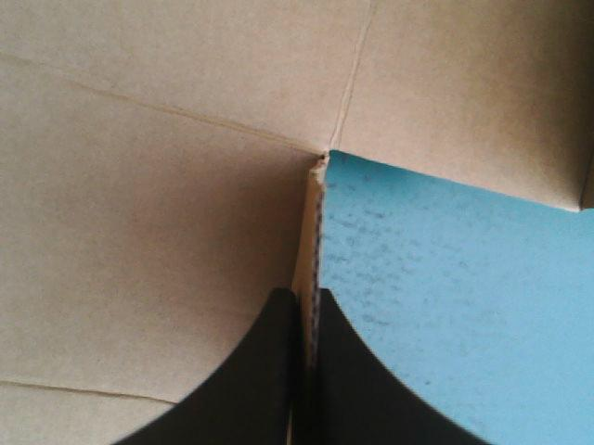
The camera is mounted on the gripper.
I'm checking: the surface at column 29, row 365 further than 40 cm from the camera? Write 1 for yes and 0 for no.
0
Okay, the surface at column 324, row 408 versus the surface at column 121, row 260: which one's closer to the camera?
The surface at column 324, row 408.
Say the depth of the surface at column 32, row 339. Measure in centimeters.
16.7 cm.
